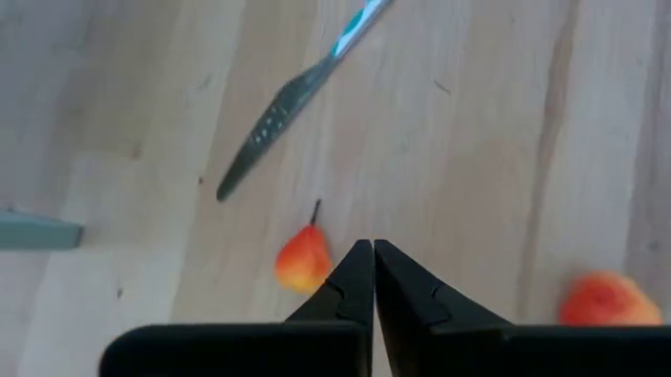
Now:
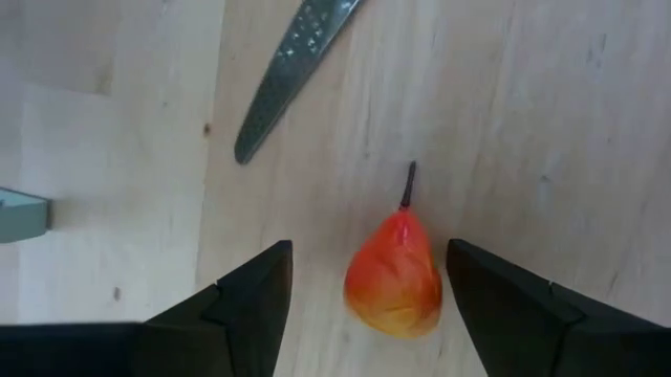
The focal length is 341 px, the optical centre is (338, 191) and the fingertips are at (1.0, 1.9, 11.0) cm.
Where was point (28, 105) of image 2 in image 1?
[79, 164]
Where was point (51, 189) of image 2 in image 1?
[85, 218]
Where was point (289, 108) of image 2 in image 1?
[252, 170]
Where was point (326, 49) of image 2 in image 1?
[275, 138]
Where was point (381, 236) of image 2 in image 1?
[297, 238]
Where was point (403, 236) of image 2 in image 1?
[308, 237]
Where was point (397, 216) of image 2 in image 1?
[307, 227]
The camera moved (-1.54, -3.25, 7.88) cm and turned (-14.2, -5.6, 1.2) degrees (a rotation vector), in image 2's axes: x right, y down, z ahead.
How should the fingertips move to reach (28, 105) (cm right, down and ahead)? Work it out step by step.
Match in image 1: (79, 164)
Lens distortion: small
With the camera's turn undone = (79, 164) rotated by (14.2, 5.6, -1.2) degrees = (116, 85)
Shift in x = 116 - 28 = 88 px
Pixels from centre = 116 - 338 = -222 px
Depth = (focal length · move right - pixels from centre · move ahead) / shift = (341 · (-1.54) - (-222) · 7.88) / 88 = (-525.14 - (-1749.36)) / 88 = 1224.22 / 88 = 13.9 cm
Right of the camera ≈ -12.8 cm
Down from the camera ≈ -3.6 cm
From the fingertips = (right, down, depth) - fingertips = (-12.8, -3.6, 13.9) - (1.0, 1.9, 11.0) = (-13.8, -5.5, 2.9) cm
Is that point where the fingertips would close? no
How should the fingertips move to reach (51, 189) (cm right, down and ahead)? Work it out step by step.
Match in image 1: (85, 218)
Lens distortion: small
With the camera's turn undone = (85, 218) rotated by (14.2, 5.6, -1.2) degrees = (131, 139)
Shift in x = 131 - 51 = 80 px
Pixels from centre = 131 - 338 = -207 px
Depth = (focal length · move right - pixels from centre · move ahead) / shift = (341 · (-1.54) - (-207) · 7.88) / 80 = (-525.14 - (-1631.16)) / 80 = 1106.02 / 80 = 13.8 cm
Right of the camera ≈ -11.8 cm
Down from the camera ≈ -0.1 cm
From the fingertips = (right, down, depth) - fingertips = (-11.8, -0.1, 13.8) - (1.0, 1.9, 11.0) = (-12.8, -2.0, 2.8) cm
Is that point where the fingertips would close? no
